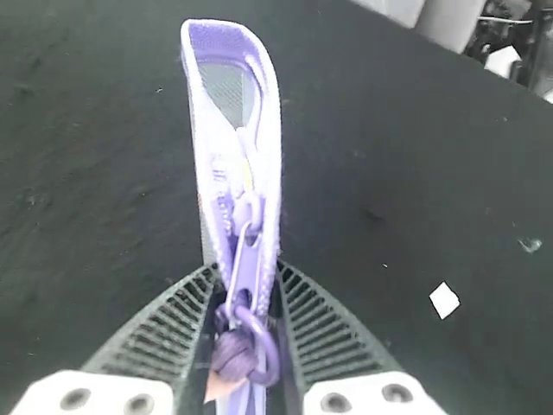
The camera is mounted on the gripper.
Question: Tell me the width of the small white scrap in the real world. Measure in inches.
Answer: 1.0

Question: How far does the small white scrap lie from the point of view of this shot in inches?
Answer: 13.6

